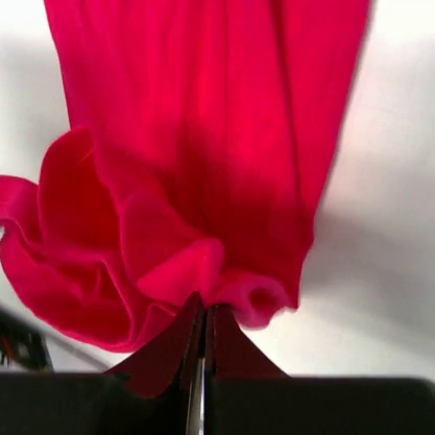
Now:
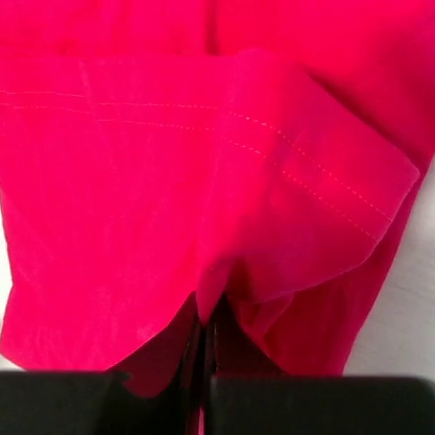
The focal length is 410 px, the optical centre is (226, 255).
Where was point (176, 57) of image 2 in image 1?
out of view
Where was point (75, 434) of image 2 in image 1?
on the gripper
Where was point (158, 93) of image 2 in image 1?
out of view
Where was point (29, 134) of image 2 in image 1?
out of view
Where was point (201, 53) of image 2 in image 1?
out of view
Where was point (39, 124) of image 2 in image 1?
out of view
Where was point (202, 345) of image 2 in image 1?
on the gripper
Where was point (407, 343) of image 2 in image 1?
out of view
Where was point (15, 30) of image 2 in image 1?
out of view
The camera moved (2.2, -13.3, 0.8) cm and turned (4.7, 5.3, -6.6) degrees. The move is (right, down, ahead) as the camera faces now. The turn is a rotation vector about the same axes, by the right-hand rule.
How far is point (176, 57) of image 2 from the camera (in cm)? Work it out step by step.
In image 1: out of view, so can't triangulate
Depth: about 14.9 cm
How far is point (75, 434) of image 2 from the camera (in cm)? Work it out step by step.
In image 1: it moves with the camera, so can't triangulate
Depth: about 3.1 cm
